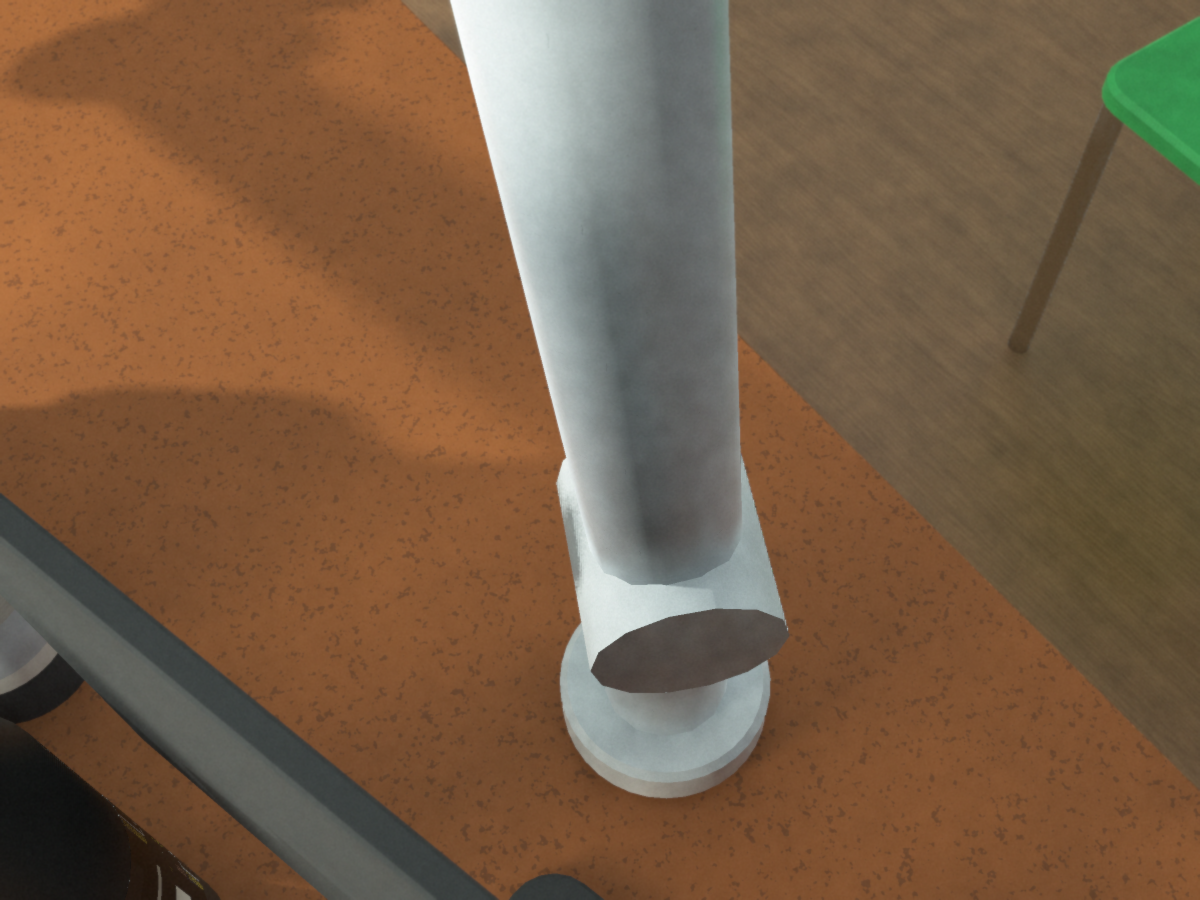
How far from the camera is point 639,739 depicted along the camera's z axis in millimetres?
683

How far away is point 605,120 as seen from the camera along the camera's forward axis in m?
0.307

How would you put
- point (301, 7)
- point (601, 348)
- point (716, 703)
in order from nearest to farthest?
point (601, 348), point (716, 703), point (301, 7)

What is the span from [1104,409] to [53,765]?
1.488 metres

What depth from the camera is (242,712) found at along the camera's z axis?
262mm

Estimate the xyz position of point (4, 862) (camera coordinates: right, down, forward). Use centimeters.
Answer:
(-20.1, 14.0, 45.1)

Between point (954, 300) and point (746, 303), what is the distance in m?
0.279

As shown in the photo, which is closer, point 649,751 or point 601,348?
point 601,348

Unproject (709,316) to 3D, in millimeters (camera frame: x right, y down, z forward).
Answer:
(32, -39, 390)

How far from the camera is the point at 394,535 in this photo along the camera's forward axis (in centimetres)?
78.8

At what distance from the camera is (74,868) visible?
0.486 metres

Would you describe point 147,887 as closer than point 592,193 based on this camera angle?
No

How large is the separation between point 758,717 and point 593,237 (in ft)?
1.326

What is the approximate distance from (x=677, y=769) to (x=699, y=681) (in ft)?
0.350

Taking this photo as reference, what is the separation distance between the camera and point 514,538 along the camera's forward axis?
78.5cm

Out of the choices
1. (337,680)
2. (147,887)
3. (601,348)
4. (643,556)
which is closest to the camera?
(601,348)

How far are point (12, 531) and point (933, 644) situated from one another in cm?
56.1

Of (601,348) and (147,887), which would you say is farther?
(147,887)

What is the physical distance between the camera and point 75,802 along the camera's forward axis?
492 mm

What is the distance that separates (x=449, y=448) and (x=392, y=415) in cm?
4.5

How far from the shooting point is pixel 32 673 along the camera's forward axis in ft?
2.305

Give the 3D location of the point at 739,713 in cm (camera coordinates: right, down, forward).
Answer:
(7.2, 13.6, 68.9)

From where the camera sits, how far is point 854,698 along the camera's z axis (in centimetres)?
72.8
